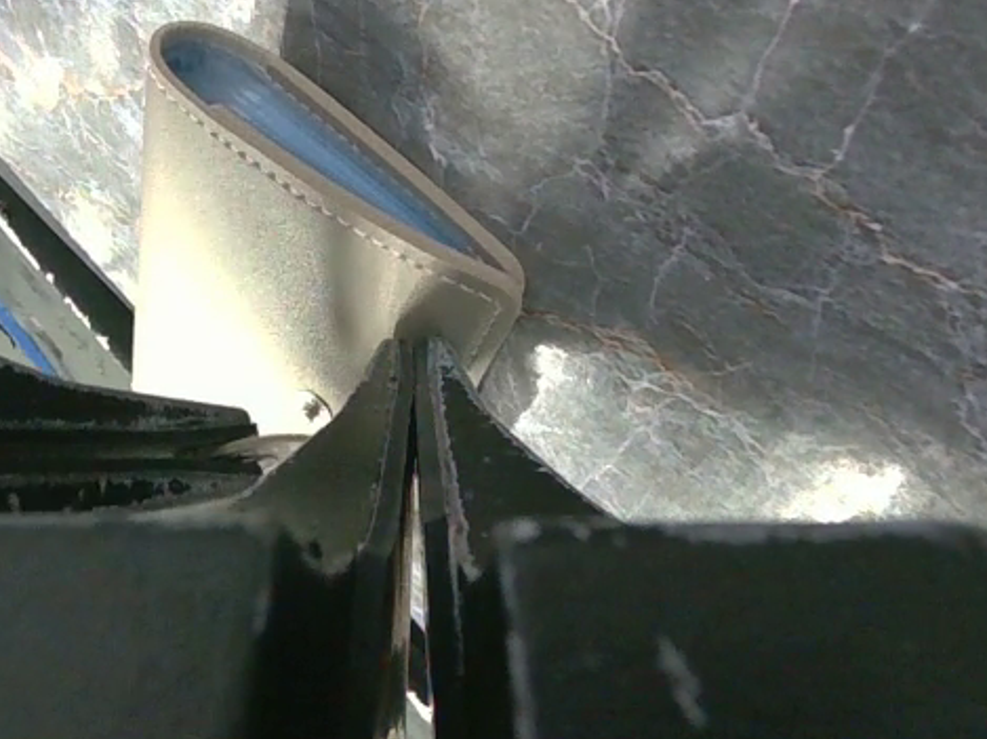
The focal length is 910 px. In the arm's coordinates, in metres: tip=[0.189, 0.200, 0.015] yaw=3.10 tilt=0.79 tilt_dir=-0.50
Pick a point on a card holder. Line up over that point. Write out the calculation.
Card holder: at (314, 257)
Going straight down, the gripper lands at: (464, 323)
Gap right in the picture ≈ -0.019 m
Gap up in the picture ≈ 0.014 m
Picture right, in the arm's axes = (cos(yaw), sin(yaw)) = (cos(3.10), sin(3.10)) = (-0.999, 0.042)
Picture up, in the arm's axes = (-sin(yaw), cos(yaw)) = (-0.042, -0.999)
Move = gap right × picture right + gap up × picture up = -0.019 × (-0.999, 0.042) + 0.014 × (-0.042, -0.999) = (0.018, -0.015) m
Target = tip + move = (0.189, 0.200) + (0.018, -0.015) = (0.207, 0.185) m
Distance to move = √(0.018² + (-0.015)²) = 0.023 m
Lined up before the move (within 0.02 m)? 0.023 ≥ 0.02, so no
